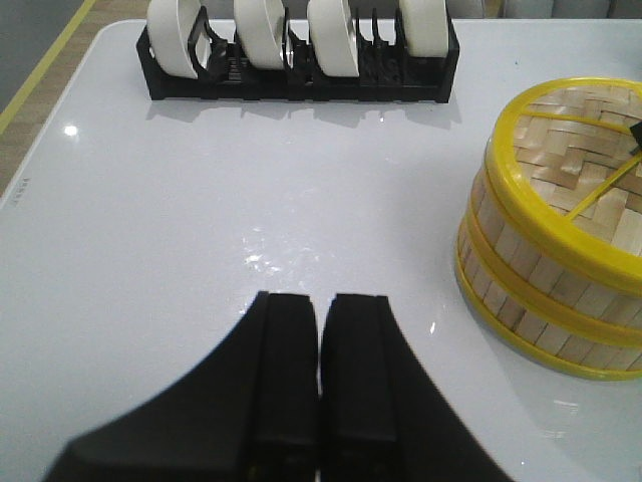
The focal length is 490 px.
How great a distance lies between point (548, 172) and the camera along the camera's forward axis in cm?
35.9

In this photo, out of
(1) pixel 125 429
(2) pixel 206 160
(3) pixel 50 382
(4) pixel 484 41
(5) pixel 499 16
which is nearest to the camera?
(1) pixel 125 429

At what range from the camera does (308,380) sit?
8.5 centimetres

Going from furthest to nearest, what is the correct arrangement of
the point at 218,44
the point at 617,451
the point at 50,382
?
the point at 218,44, the point at 50,382, the point at 617,451

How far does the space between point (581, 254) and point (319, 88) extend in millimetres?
422

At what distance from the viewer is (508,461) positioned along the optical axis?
0.368m

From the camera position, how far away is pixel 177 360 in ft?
1.380

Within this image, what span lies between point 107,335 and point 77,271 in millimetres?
85

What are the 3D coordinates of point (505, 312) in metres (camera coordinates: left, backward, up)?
(-0.154, -0.416, -0.079)

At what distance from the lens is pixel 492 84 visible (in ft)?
2.272

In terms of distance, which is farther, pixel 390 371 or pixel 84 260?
pixel 84 260

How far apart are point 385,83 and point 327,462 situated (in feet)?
2.021

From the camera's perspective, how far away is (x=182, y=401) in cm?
7.5

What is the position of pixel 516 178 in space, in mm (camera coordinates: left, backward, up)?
(-142, -360, 29)

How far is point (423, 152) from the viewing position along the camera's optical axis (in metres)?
0.601

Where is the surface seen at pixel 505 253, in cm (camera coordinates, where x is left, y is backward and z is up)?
(-14.3, -38.5, -2.7)

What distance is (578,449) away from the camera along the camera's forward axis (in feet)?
1.225

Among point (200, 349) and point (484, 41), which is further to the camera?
point (484, 41)

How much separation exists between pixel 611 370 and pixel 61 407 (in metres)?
0.441

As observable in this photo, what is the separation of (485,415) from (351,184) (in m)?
0.277

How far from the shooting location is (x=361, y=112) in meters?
0.652

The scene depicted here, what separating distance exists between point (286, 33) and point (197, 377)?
0.652 metres
